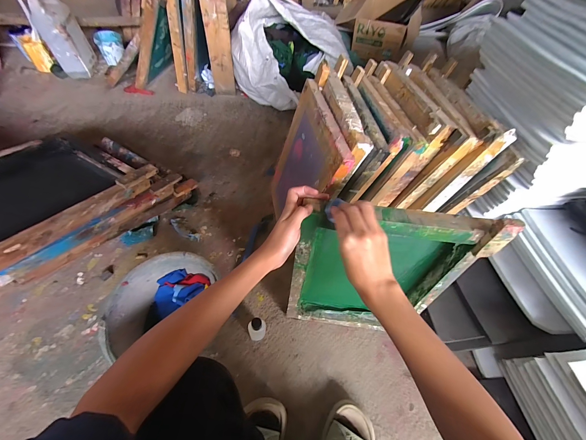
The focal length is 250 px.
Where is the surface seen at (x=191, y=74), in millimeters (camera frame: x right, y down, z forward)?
(-478, -685, 1196)

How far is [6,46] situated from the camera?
1.312m

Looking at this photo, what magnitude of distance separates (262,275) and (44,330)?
682 millimetres

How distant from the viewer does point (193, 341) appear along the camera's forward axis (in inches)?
10.91

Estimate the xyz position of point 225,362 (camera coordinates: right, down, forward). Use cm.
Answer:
(-16.3, 34.3, 61.2)

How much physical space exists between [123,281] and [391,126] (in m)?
0.683

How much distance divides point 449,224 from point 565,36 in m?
0.394

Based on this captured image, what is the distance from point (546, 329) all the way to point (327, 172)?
607 millimetres

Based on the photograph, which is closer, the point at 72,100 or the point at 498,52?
the point at 498,52

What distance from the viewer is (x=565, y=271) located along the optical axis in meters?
0.553

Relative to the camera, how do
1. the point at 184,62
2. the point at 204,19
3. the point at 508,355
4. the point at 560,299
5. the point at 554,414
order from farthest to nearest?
the point at 184,62, the point at 204,19, the point at 508,355, the point at 560,299, the point at 554,414

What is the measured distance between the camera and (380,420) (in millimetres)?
574

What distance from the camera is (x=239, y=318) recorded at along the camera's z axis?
67.4 centimetres

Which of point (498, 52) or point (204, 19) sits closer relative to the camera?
point (498, 52)

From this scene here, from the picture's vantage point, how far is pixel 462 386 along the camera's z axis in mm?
257

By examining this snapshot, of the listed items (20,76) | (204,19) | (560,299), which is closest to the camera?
(560,299)

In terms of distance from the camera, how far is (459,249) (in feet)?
1.377

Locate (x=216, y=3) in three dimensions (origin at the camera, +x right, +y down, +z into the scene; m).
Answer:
(-0.296, -0.832, 0.975)

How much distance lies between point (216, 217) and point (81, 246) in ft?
1.164

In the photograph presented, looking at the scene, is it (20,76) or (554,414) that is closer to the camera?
(554,414)

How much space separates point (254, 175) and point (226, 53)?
601 millimetres

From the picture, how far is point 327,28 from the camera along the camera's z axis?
1.133 meters

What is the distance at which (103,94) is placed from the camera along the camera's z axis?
123.1 cm
